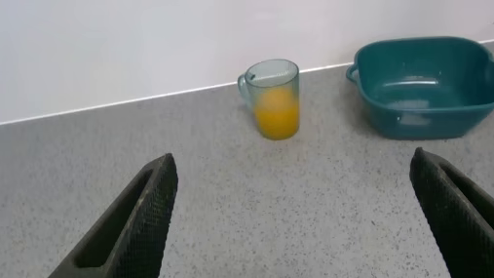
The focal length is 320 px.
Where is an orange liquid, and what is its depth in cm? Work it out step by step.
Position in the image: (277, 115)
Opposite edges: (254, 113), (298, 113)
Span in pixels = 298 - 254 = 44 px
Actual span: about 7.1 cm
Depth = focal length * actual span / span in pixels = 320 * 7.1 / 44 = 51.6 cm
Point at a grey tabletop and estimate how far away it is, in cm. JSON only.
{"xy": [286, 215], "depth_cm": 42.8}
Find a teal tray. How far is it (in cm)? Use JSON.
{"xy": [431, 87], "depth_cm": 56.6}
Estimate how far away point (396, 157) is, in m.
0.472
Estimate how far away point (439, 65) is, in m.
0.555
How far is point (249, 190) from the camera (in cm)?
46.7
